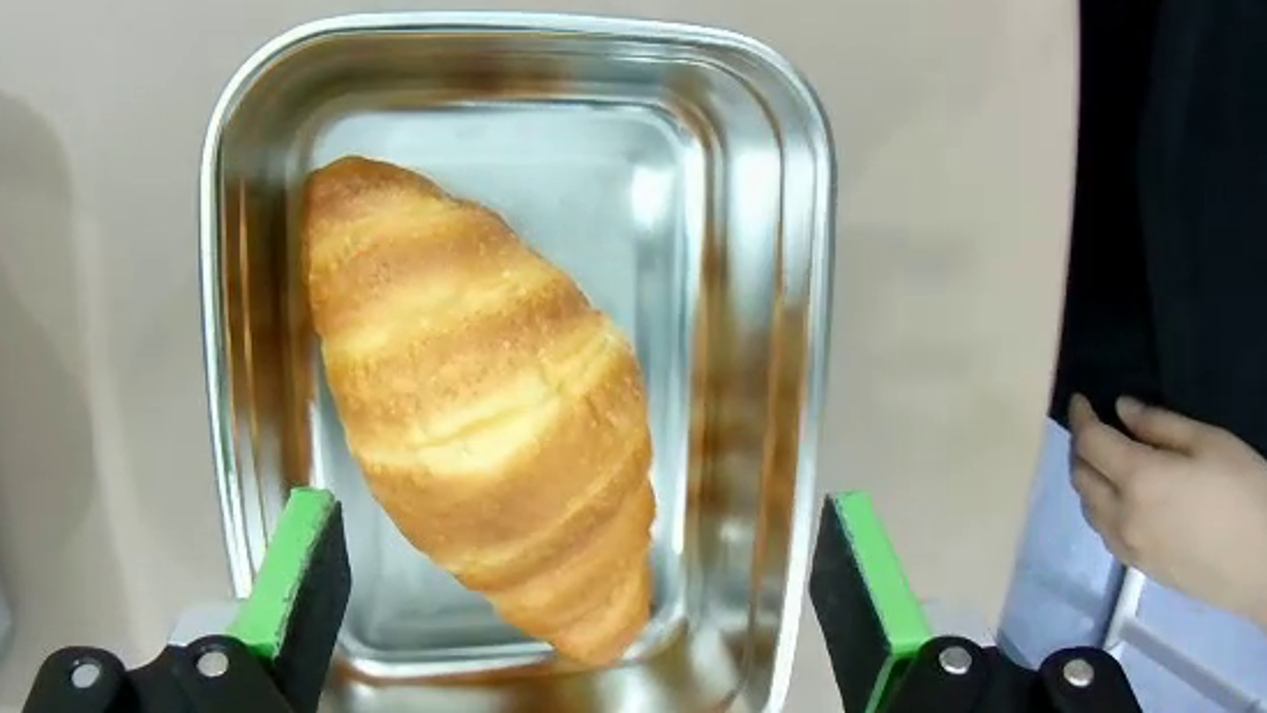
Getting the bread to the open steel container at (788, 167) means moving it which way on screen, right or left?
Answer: right
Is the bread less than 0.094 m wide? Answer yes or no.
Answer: yes
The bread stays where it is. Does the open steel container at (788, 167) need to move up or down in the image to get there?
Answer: down
